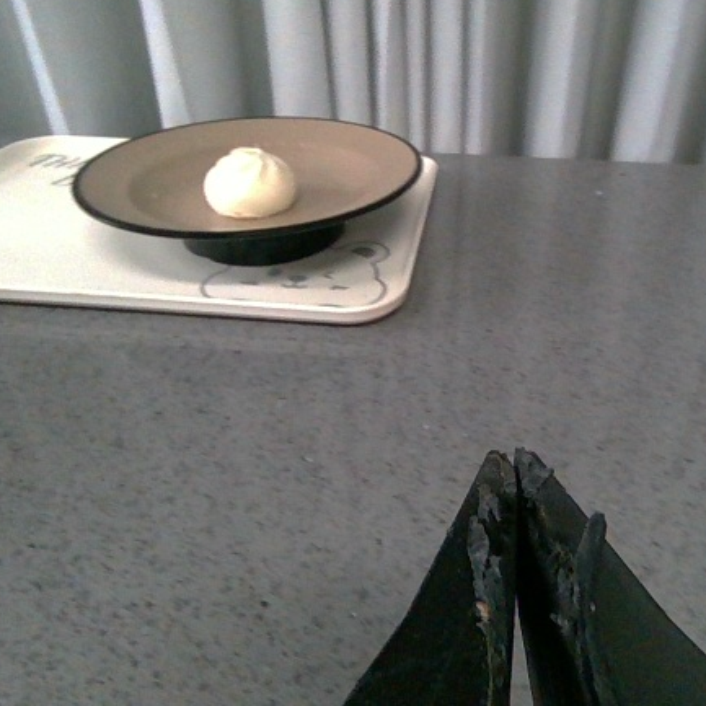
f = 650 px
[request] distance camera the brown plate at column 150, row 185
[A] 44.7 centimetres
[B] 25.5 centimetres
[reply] A
